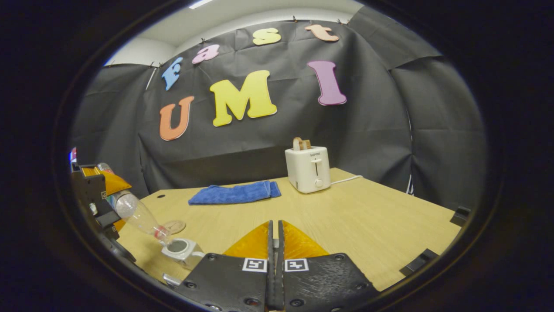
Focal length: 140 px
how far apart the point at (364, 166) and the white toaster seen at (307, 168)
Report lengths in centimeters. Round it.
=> 44 centimeters.
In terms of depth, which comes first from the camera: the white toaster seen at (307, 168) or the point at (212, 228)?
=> The point at (212, 228).
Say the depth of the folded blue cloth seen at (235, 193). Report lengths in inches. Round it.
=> 20 inches.
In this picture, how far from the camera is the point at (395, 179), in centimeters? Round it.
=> 63 centimeters.
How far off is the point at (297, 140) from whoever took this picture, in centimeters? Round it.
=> 59 centimeters.
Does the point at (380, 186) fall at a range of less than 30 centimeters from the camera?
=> No.
